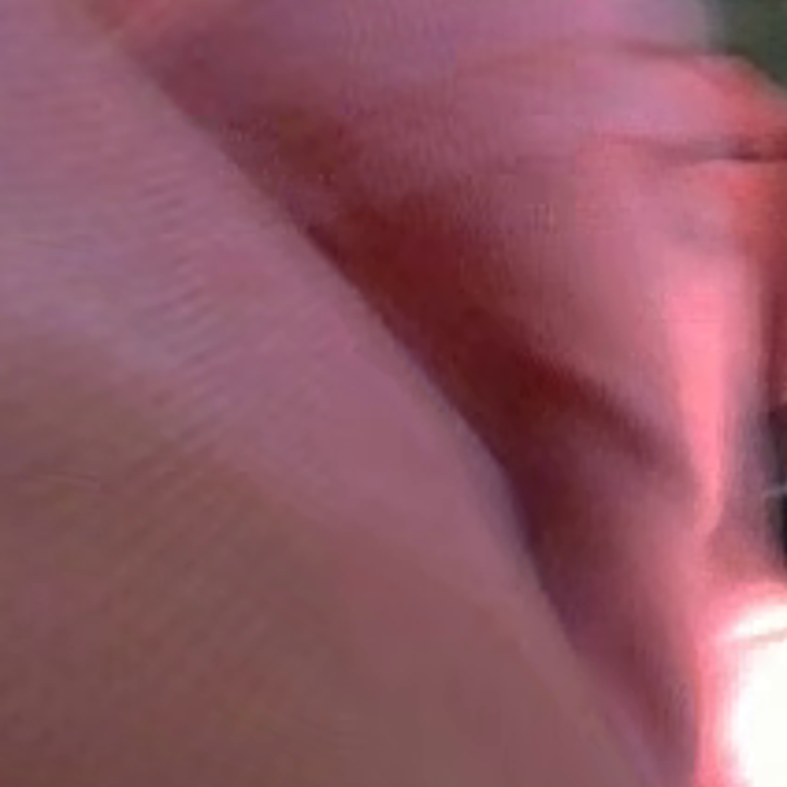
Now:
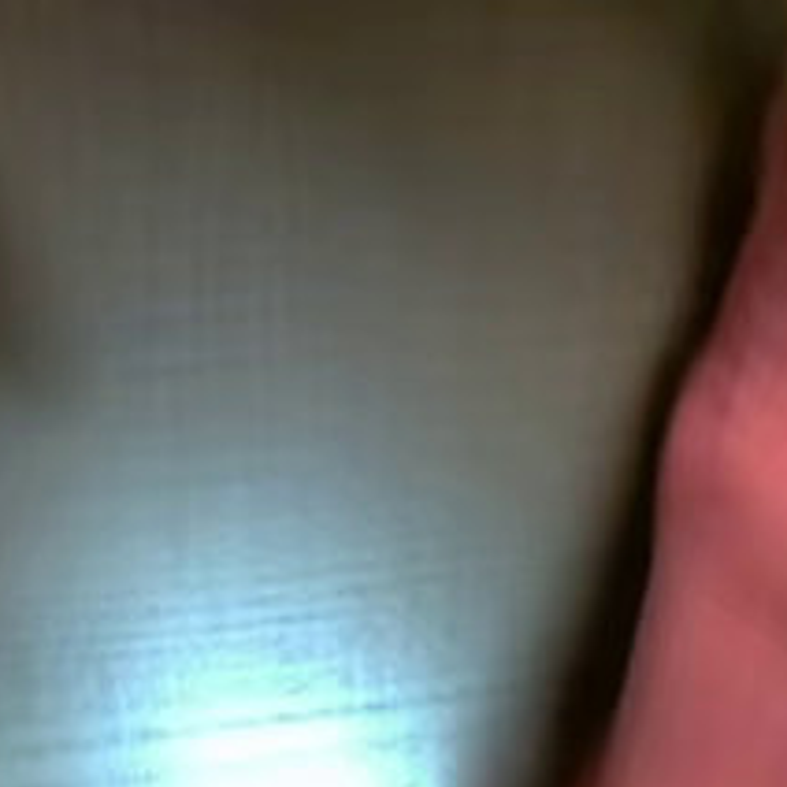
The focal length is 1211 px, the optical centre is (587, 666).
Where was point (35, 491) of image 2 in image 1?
out of view
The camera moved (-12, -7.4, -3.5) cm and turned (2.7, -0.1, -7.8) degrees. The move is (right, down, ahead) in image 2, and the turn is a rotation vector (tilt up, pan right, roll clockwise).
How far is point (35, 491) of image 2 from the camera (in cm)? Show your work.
In image 1: out of view, so can't triangulate
Estimated depth: about 14.7 cm
